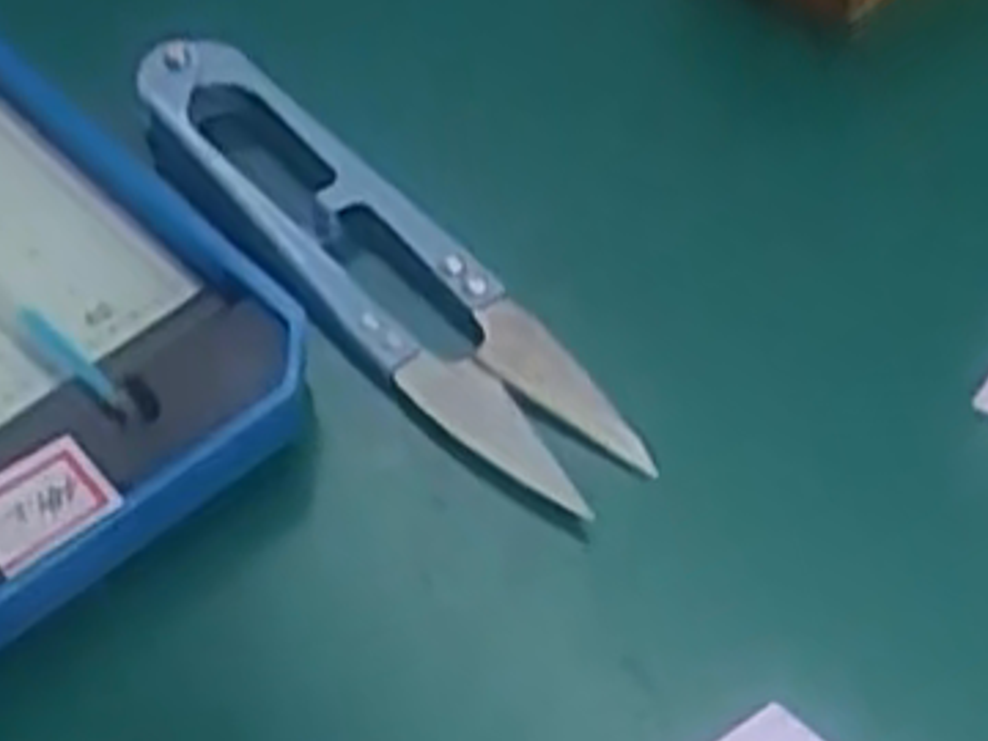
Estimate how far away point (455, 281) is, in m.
0.264
